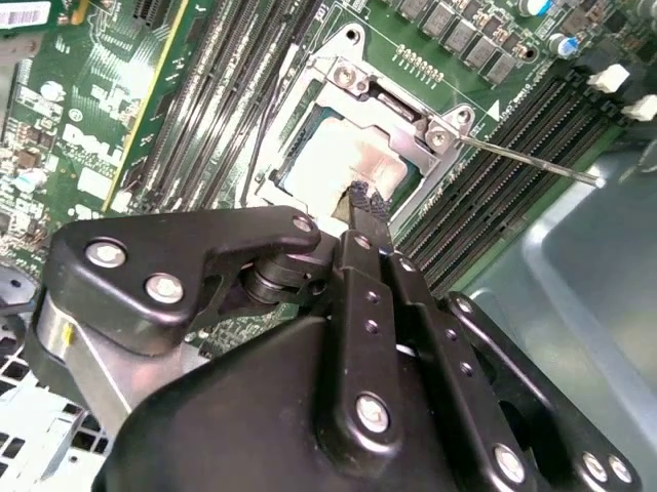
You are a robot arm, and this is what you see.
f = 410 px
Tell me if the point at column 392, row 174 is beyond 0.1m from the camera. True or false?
True.
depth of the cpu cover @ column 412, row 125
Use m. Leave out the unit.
0.166
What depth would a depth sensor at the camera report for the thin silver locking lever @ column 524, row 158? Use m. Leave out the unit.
0.131
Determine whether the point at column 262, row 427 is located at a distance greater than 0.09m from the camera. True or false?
False.
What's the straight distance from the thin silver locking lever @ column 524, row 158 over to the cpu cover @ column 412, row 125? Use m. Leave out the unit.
0.050
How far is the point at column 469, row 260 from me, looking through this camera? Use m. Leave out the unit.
0.206
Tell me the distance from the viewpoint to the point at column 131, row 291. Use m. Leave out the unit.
0.066
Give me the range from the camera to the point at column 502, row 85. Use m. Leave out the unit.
0.162
